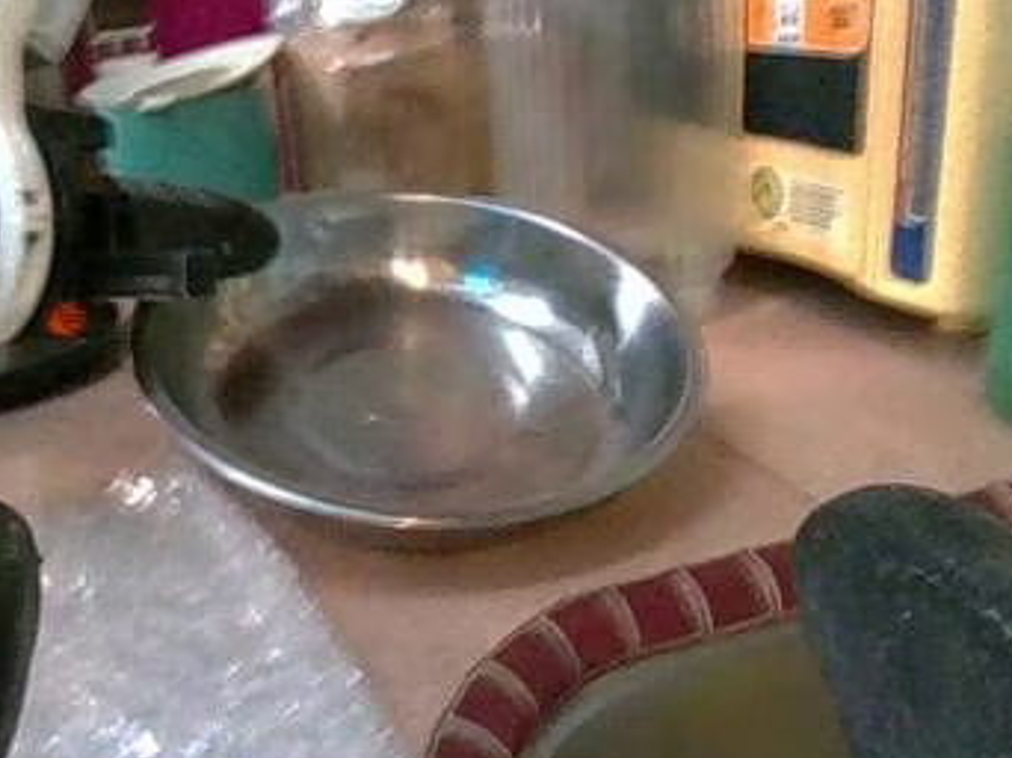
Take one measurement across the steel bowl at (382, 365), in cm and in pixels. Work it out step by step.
True size ≈ 15.7 cm
Edges: (133, 358), (701, 376)
Size in pixels = √((701 − 133)² + (376 − 358)²) = 568 px
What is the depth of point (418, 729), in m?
0.245
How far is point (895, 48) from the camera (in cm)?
35.8
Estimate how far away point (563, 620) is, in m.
0.279
